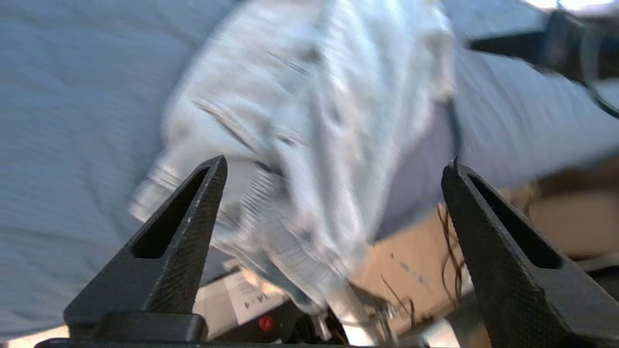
the spot at [95, 153] depth (from camera)	309 mm.
the spot at [72, 27] z distance from camera	299 mm.
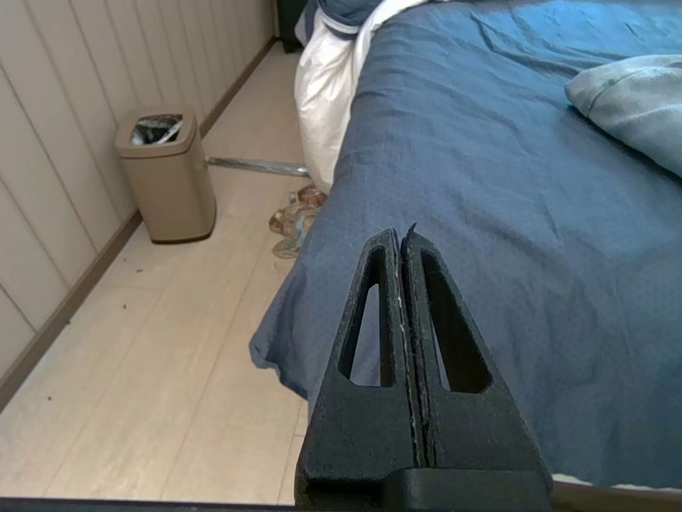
the spot at [180, 245] depth (from camera)	1296 mm.
the spot at [214, 380] z distance from camera	1015 mm.
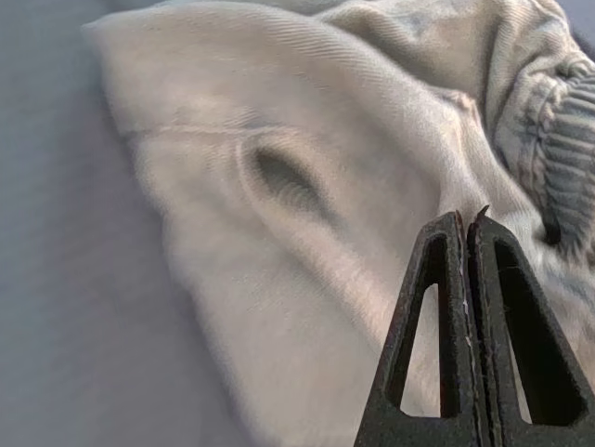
the spot at [331, 332] depth (from camera)	246 mm.
the spot at [284, 57] z distance from camera	232 mm.
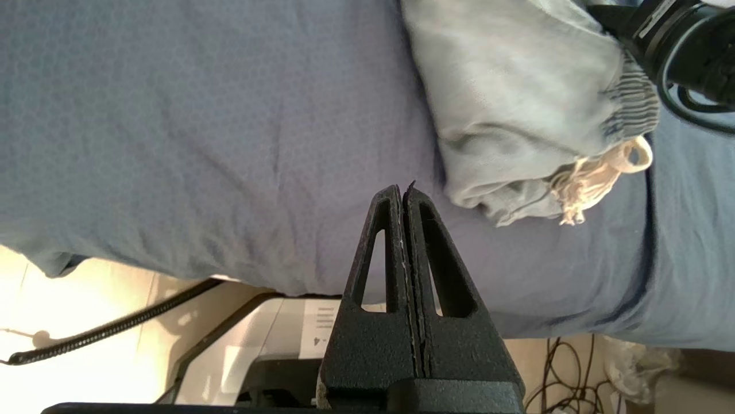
the spot at [65, 89] depth (from camera)	249 mm.
the spot at [644, 23] z distance from camera	249 mm.
